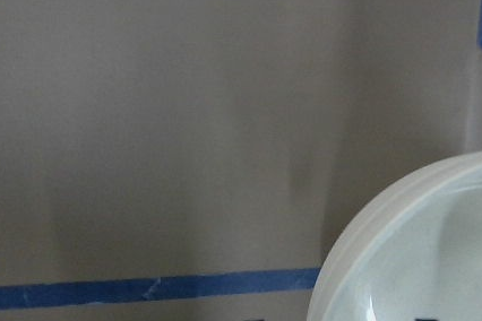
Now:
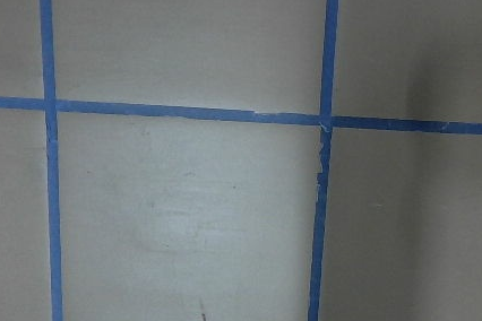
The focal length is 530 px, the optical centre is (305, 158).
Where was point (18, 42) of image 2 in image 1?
out of view
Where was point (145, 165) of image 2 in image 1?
out of view
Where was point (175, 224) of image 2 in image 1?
out of view
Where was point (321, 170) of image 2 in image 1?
out of view
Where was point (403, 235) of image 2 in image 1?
out of view
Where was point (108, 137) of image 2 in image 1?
out of view
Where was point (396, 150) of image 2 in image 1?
out of view
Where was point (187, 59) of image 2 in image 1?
out of view
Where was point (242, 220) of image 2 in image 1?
out of view
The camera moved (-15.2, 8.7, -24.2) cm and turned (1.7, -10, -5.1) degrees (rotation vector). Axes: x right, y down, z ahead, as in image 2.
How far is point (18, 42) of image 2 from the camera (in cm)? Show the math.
Same point in image 1: out of view, so can't triangulate
Depth by eye ≈ 45.4 cm
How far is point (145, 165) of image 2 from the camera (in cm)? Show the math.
Same point in image 1: out of view, so can't triangulate
Depth by eye ≈ 47.9 cm
